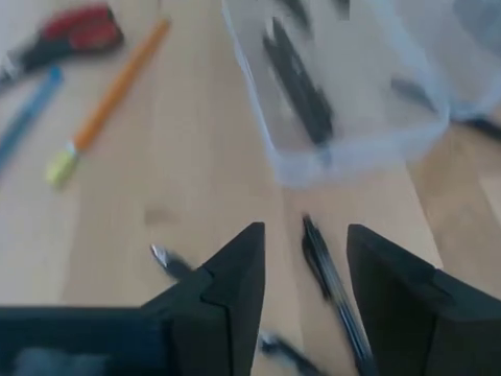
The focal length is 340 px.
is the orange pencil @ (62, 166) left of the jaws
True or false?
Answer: true
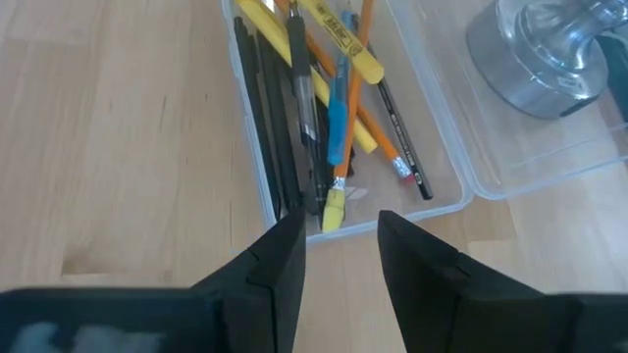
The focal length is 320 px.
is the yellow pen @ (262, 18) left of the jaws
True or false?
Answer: true
